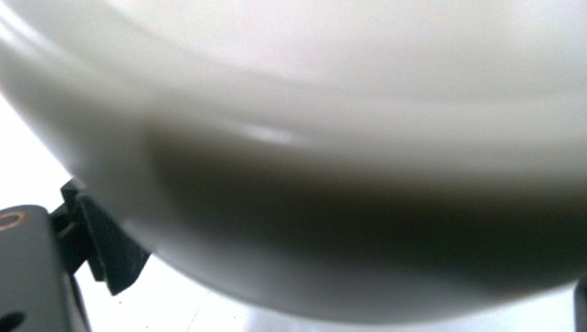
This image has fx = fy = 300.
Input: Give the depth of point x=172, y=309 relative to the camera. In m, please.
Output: 0.168 m or so.
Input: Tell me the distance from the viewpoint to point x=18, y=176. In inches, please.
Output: That's 8.7 in.
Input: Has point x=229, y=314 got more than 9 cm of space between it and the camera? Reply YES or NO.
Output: YES
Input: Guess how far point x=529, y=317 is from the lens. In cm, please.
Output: Around 16.7 cm.
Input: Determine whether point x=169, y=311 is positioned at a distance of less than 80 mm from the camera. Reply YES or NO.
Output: NO
